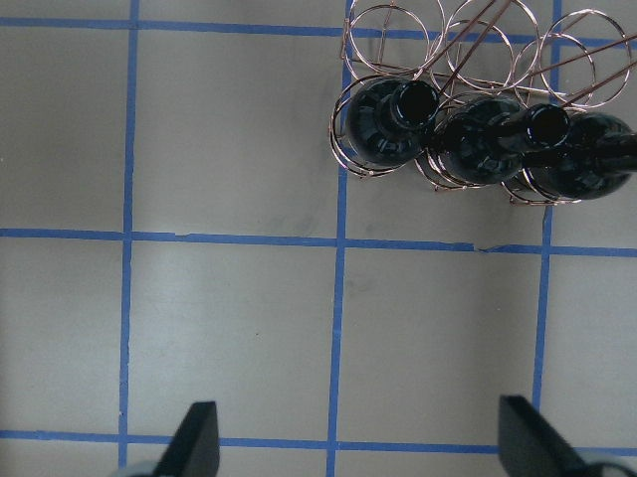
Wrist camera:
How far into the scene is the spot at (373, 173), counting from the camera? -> Around 0.517 m
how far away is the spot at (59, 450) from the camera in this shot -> Around 0.540 m
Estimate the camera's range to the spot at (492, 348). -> Around 0.541 m
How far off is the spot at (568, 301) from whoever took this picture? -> Around 0.540 m
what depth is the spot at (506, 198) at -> Around 0.534 m
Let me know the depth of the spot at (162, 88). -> Around 0.525 m
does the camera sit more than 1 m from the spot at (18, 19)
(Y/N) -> N
